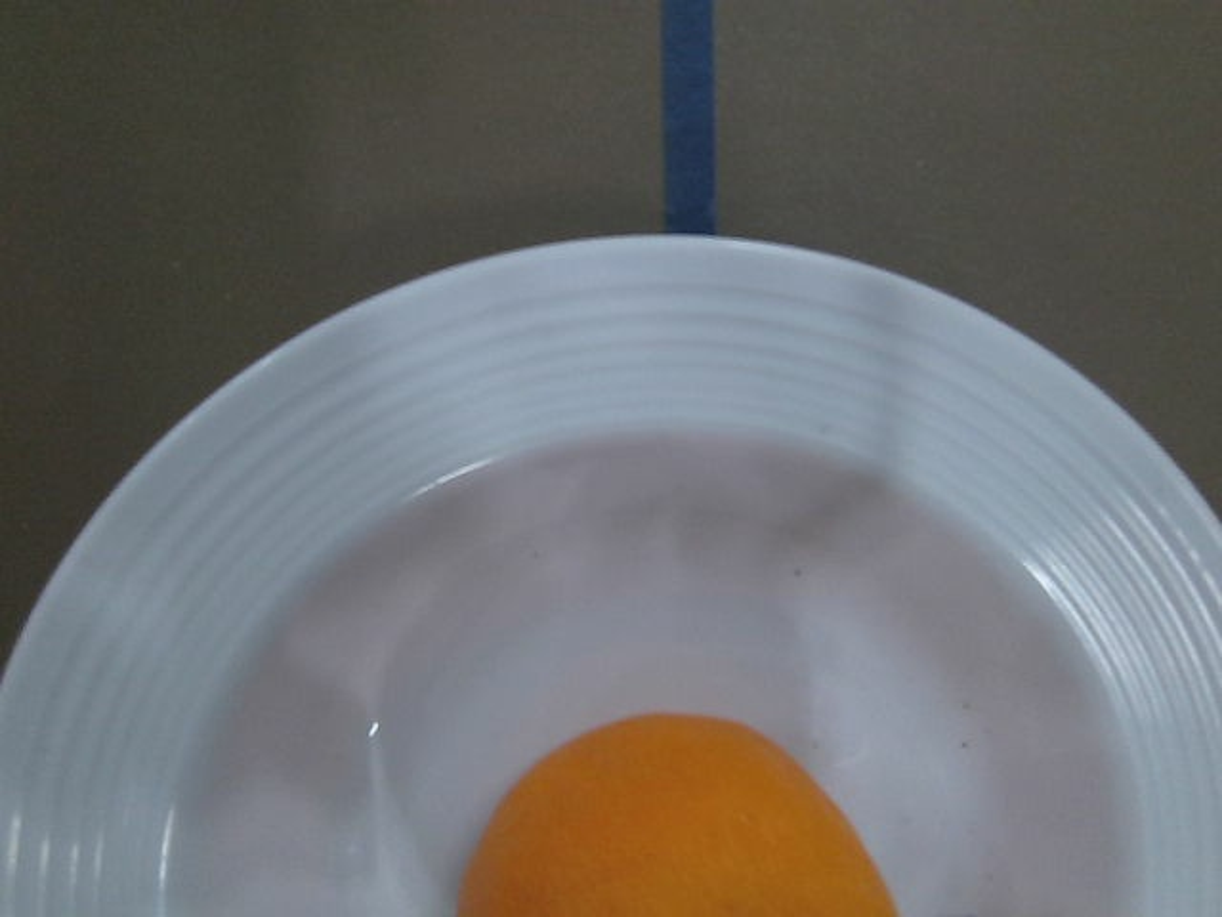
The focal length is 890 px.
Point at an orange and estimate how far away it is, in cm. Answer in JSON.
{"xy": [663, 812], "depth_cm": 13.4}
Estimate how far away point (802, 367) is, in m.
0.142
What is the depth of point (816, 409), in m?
0.143
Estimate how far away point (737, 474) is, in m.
0.149
